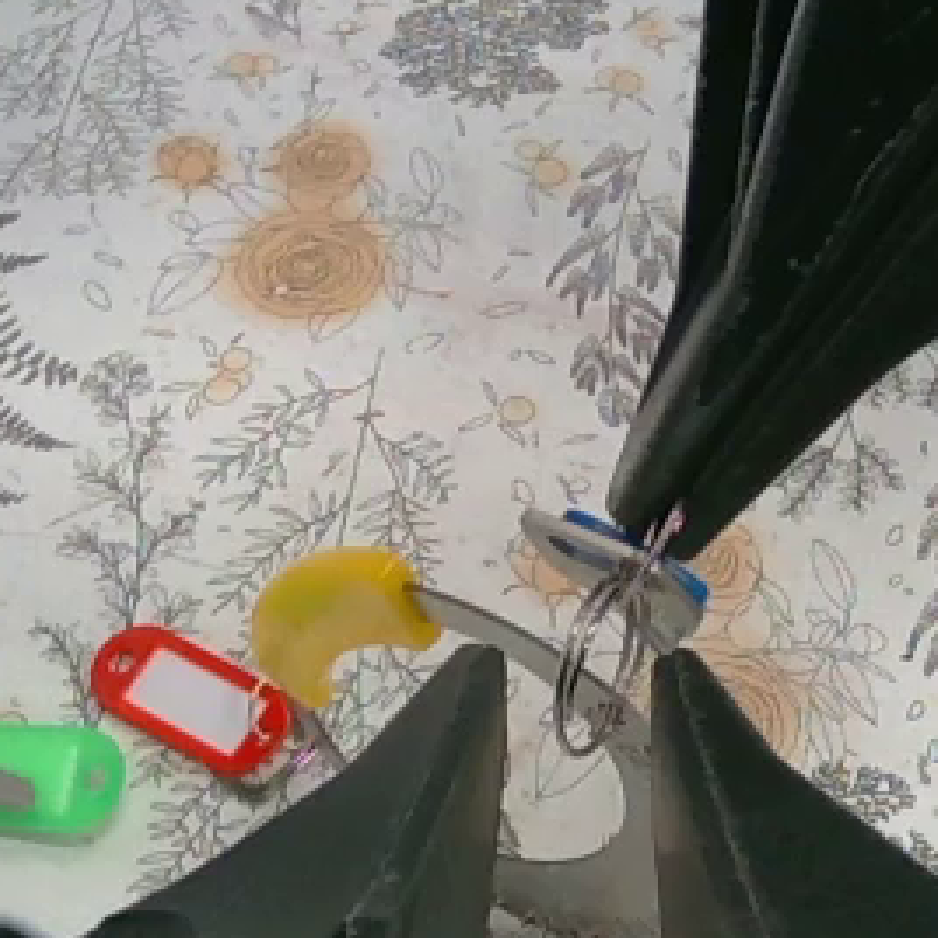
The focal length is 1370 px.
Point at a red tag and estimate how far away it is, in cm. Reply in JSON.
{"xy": [155, 677], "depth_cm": 30.1}
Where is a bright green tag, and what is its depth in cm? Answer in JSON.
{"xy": [78, 771], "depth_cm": 28.1}
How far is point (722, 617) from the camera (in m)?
0.32
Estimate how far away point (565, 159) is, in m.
0.41
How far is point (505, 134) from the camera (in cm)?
41.1
